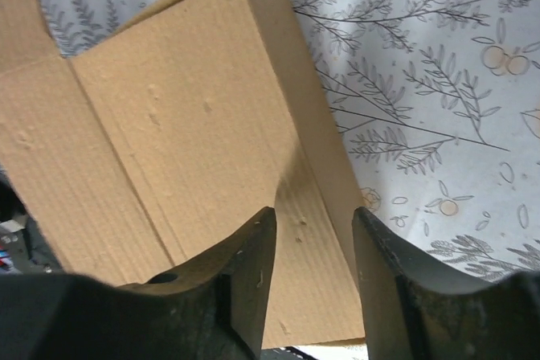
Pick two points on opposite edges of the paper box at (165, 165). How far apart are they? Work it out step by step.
Real size ≈ 17.7 cm
Opposite edges: (10, 178), (344, 151)
Size in the image = √((344 - 10)² + (178 - 151)²) = 335 px
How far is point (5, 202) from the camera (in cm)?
18.6
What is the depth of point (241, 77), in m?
0.140
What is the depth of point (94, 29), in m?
0.235
